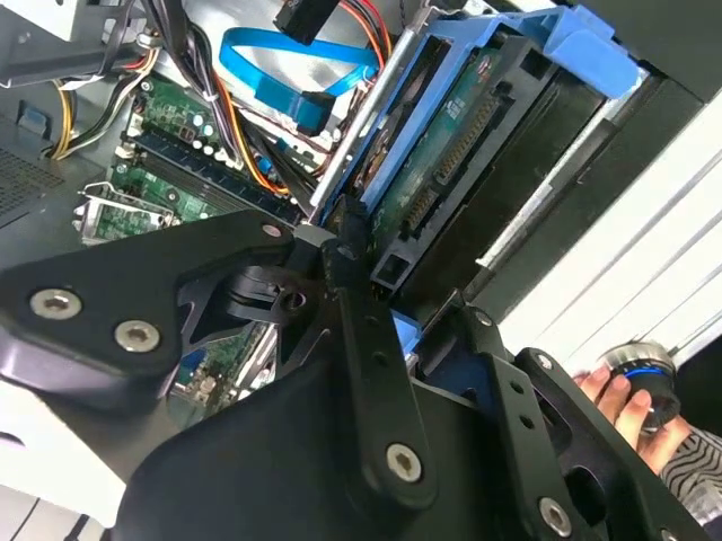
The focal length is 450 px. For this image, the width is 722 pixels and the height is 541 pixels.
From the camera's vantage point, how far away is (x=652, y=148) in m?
0.17

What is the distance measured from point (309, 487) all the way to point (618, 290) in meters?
0.41

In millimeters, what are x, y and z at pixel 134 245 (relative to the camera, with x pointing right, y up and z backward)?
(-43, 4, -86)

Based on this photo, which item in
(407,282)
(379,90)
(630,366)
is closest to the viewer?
(407,282)

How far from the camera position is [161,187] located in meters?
0.36

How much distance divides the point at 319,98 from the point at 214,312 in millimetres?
81

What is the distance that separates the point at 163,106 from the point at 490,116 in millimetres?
295

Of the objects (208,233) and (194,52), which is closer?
(208,233)

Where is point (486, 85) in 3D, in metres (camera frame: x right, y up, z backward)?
(0.031, 0.045, -0.109)

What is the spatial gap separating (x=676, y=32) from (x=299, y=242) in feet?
0.47

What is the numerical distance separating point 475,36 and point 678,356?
43.1 centimetres

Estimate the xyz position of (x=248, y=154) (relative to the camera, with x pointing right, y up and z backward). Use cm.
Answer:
(-7.2, 7.3, -29.2)

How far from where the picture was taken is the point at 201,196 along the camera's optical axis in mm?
355

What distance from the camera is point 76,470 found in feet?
0.21

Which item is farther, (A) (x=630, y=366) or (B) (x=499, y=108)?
(A) (x=630, y=366)

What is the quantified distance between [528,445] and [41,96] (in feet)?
1.35

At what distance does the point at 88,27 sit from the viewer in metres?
0.24

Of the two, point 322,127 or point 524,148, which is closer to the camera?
point 524,148

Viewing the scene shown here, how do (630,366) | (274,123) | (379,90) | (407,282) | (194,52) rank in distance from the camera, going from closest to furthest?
(407,282) → (379,90) → (194,52) → (274,123) → (630,366)

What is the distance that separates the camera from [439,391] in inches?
3.71

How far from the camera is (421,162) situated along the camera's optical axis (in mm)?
130

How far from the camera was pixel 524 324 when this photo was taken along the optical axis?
1.380ft

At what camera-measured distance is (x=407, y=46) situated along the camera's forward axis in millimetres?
179
